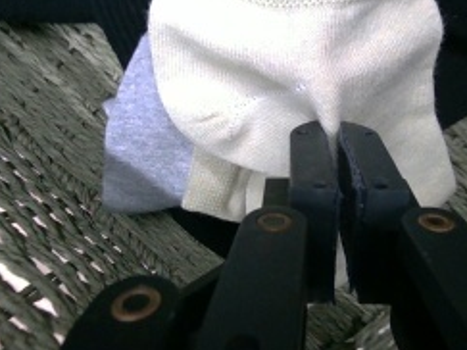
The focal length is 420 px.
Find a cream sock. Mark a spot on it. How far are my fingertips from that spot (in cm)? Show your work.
Where the fingertips would meet: pixel (326, 154), depth ~ 11.2 cm
Cream sock: pixel (294, 20), depth ~ 10.4 cm
Ahead = object depth - fingertip depth = 10.4 - 11.2 = -0.8 cm
Right of the fingertips ~ -0.8 cm
Down from the fingertips ~ -3.4 cm
Total distance = sqrt(ahead**2 + right**2 + down**2) = sqrt((-0.8)**2 + (-0.8)**2 + (-3.4)**2) = 3.6 cm
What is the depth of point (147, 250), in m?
0.196
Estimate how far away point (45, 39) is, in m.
0.188
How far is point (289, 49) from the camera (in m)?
0.106
